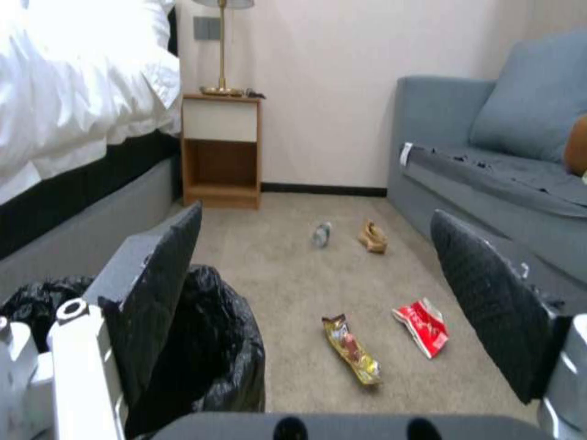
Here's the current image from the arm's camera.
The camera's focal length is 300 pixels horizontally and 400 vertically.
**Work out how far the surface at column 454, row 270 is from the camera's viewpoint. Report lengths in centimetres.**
It's 11.4 centimeters away.

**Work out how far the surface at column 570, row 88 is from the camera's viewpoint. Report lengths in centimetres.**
It's 119.9 centimeters away.

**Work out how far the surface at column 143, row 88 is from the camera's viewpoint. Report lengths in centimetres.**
It's 108.7 centimeters away.

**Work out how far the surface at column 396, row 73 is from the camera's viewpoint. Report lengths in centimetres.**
It's 183.0 centimeters away.

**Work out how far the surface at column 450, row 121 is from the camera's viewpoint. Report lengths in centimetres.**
It's 172.9 centimeters away.

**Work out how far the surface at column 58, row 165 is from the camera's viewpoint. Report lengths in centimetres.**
It's 66.8 centimeters away.

